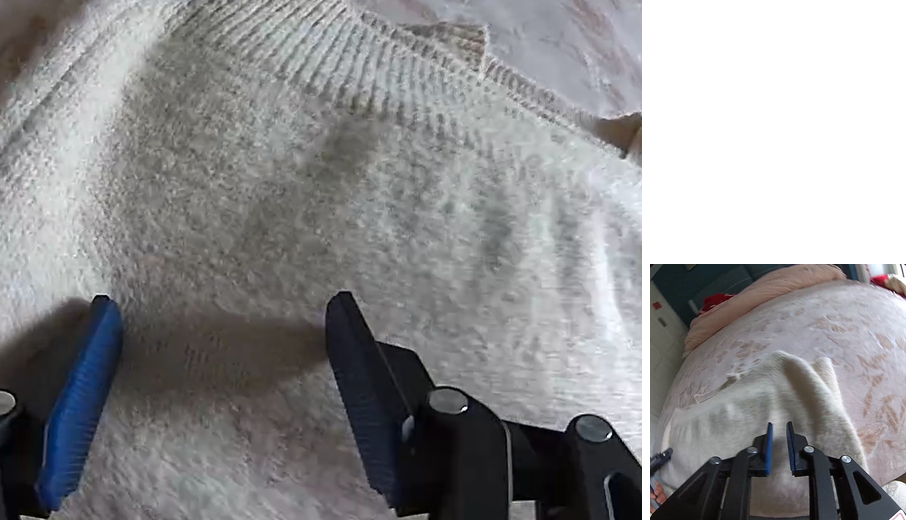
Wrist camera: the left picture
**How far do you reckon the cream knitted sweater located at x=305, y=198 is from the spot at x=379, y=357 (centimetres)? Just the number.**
5.9

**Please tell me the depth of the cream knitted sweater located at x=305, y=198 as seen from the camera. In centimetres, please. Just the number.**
14.2

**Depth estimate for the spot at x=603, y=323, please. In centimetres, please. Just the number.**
16.8

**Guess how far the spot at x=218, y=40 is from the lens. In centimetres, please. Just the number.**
14.9

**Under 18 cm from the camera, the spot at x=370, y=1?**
no

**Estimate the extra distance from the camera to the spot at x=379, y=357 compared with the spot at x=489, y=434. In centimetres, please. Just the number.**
2.3

